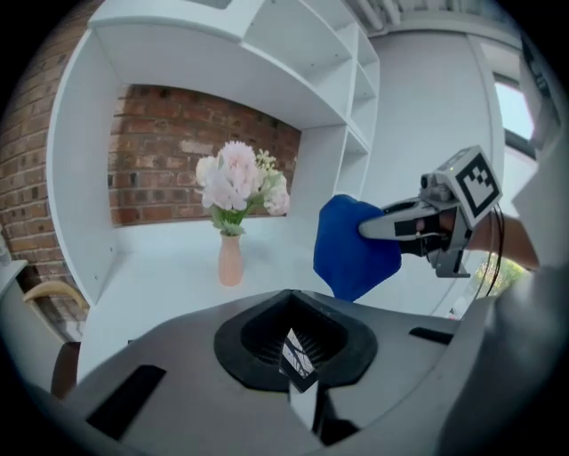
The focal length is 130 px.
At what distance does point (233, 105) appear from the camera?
0.388 m

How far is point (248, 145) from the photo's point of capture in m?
0.499

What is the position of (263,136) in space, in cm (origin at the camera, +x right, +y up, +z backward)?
(-10.2, 39.2, -52.0)

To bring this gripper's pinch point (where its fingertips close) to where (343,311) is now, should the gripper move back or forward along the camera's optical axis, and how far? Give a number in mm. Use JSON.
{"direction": "back", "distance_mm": 41}

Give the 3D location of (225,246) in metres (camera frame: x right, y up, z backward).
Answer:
(-0.129, -0.042, -0.264)

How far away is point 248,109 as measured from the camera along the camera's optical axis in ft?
1.409

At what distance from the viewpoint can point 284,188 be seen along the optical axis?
194 mm

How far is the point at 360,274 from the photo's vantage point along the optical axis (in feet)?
0.592

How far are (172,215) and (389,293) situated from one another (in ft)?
2.630

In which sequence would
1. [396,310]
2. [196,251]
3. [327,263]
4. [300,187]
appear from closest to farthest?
[327,263], [396,310], [196,251], [300,187]

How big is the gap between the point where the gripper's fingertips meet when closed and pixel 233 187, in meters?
0.127

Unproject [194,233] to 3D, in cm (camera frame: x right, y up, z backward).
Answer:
(-32.6, -2.7, -41.7)

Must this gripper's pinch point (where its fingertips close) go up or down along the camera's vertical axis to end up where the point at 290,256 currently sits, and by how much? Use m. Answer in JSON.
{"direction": "down", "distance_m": 0.056}

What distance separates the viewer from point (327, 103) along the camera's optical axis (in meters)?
0.298

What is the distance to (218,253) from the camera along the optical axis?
0.408 meters

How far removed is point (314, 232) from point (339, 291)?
0.357 meters

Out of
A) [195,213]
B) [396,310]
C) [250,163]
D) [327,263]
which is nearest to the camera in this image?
[250,163]

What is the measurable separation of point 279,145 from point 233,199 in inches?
22.07

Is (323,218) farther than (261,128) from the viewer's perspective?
No

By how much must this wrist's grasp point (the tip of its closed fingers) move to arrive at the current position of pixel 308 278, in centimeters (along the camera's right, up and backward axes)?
(5.7, -10.2, -27.0)

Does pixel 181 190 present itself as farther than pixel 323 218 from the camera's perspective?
Yes

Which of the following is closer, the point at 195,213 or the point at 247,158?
the point at 247,158

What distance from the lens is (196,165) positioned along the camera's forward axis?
0.403 m

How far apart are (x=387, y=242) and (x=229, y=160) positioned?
0.816 feet

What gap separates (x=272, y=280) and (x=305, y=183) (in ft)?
1.358

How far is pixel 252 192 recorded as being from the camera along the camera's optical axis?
0.568 ft

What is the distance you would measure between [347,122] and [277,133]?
31.6 cm
